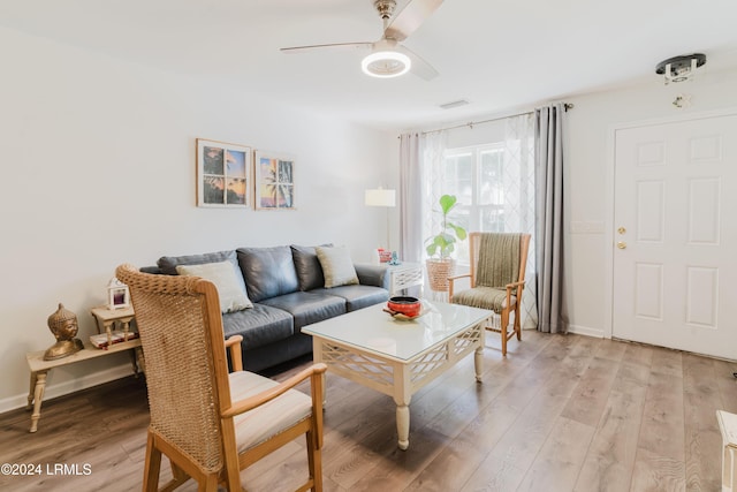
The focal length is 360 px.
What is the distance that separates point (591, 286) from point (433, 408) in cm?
232

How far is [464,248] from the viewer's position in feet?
14.9

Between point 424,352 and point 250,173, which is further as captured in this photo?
point 250,173

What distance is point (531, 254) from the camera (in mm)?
3842

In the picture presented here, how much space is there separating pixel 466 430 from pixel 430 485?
49cm

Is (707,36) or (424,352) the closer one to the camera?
(424,352)

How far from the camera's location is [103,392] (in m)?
2.47

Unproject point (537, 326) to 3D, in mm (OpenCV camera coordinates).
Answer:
(1767, 844, 3738)

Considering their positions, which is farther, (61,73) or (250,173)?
(250,173)

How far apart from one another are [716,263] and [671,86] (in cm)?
154

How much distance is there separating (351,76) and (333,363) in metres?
2.28

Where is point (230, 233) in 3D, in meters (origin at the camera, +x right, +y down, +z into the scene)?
(-1.29, -0.12, 3.34)

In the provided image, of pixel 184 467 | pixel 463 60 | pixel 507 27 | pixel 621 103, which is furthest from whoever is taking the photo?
pixel 621 103

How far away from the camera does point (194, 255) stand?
298 cm

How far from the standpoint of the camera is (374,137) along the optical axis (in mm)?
4855

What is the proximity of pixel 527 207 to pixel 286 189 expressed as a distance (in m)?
2.61

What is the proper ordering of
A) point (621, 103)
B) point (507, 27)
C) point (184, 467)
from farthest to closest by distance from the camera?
1. point (621, 103)
2. point (507, 27)
3. point (184, 467)

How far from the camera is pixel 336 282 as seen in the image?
11.8 ft

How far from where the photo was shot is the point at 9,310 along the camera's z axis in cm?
222

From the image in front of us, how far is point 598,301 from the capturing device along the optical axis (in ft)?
11.5

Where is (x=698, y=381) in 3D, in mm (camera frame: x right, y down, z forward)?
(2355, 970, 2547)

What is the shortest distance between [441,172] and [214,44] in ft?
9.68

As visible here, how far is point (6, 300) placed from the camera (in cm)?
221
